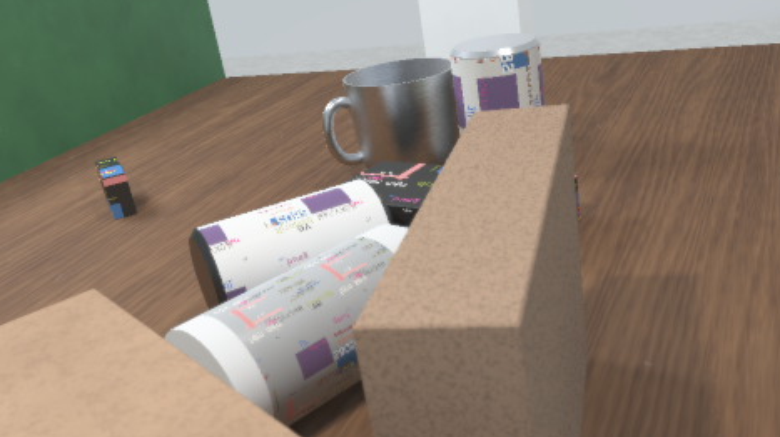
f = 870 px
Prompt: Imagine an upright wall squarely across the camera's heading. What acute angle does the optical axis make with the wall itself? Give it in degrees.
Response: 69°

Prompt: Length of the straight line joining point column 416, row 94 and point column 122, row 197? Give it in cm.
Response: 28.2 cm

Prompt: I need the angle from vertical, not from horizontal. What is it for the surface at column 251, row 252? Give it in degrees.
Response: 36°

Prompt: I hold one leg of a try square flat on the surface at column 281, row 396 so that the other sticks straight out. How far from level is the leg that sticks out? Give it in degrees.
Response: 1°

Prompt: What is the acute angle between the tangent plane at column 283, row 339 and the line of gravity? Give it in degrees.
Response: 39°

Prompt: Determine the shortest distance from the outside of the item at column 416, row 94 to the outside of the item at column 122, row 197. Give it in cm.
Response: 18.1 cm

